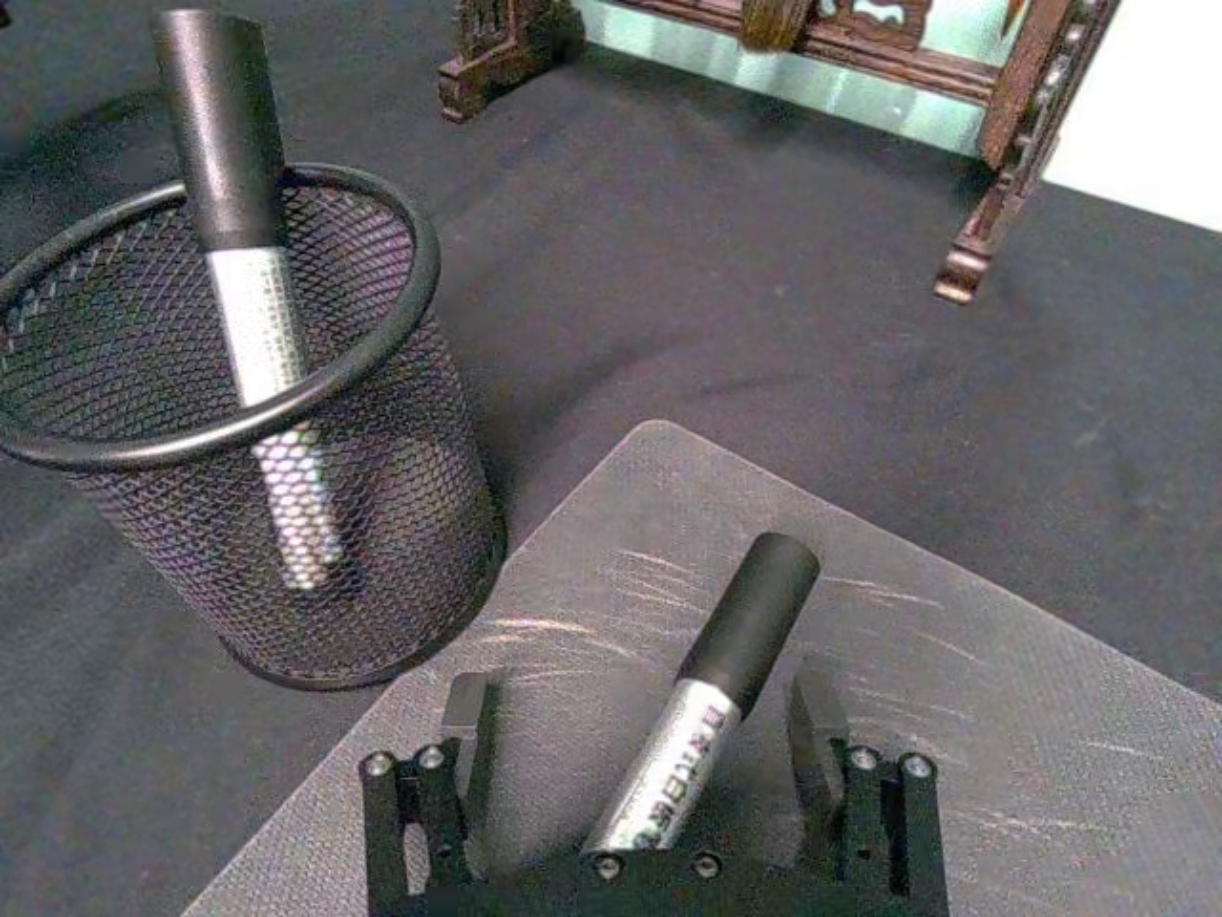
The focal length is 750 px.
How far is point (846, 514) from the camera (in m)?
0.219
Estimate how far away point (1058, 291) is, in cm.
27.9
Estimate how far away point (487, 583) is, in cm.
20.3
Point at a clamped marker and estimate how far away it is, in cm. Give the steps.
Location: (732, 658)
Edges: (674, 686), (738, 721)
Apparent size = √((738 - 674)² + (721 - 686)²) = 73 px
True size ≈ 1.6 cm
Depth = focal length × true size / apparent size = 750 × 1.6 / 73 = 16.4 cm
